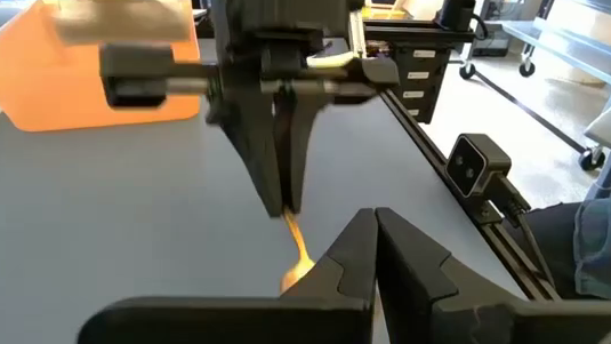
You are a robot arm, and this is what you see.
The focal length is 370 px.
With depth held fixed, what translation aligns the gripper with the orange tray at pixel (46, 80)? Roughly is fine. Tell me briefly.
Shift it 11 inches to the left and 0 inches up.
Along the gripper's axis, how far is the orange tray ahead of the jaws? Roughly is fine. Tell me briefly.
The orange tray: 9 inches.
